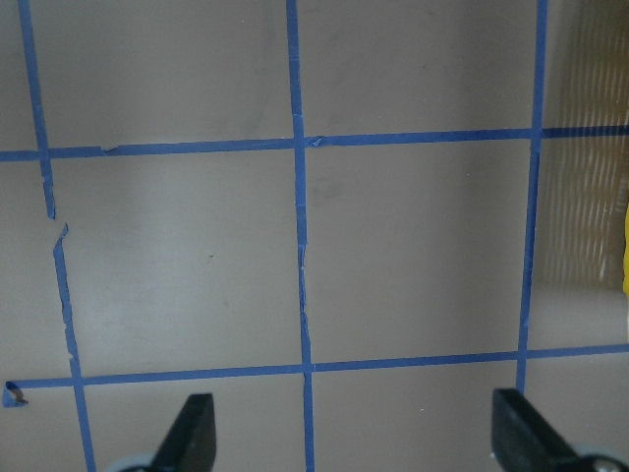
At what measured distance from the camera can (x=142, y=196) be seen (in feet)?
1.48

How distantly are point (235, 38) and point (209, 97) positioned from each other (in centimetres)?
5.9

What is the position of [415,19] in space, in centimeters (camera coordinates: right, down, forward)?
(9.2, -20.3, 42.8)

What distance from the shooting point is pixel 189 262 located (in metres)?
0.47

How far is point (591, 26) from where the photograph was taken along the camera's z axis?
43.7 centimetres

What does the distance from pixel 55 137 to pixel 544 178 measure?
0.48 meters

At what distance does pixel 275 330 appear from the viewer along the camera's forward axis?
0.49m

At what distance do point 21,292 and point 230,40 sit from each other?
328mm

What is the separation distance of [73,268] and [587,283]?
539 mm

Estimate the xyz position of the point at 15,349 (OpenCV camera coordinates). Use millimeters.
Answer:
(-315, 119, 476)

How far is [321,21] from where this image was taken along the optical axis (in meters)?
0.42

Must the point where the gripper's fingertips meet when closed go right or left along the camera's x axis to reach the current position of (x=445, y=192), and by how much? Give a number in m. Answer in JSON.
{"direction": "right", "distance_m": 0.119}

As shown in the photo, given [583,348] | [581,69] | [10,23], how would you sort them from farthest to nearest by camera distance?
[583,348]
[581,69]
[10,23]

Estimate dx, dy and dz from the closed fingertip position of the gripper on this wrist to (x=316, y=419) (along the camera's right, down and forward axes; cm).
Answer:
(-1.1, 14.7, 34.9)

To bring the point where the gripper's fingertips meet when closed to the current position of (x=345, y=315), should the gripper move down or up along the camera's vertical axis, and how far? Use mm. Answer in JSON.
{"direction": "down", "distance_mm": 26}

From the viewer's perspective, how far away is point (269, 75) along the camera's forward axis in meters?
0.43

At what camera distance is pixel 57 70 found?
422mm

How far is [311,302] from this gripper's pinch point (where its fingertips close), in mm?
322

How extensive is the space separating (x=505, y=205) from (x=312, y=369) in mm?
267

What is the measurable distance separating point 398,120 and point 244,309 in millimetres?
247

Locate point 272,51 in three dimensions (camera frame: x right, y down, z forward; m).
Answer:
(-0.041, -0.173, 0.428)

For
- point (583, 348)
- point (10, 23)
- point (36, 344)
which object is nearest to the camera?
point (10, 23)

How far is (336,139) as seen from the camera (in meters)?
0.45

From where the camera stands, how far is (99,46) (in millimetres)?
420

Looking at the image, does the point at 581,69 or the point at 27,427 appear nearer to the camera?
the point at 581,69

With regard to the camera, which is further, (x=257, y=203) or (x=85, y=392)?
(x=85, y=392)

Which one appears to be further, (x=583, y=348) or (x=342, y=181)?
(x=583, y=348)
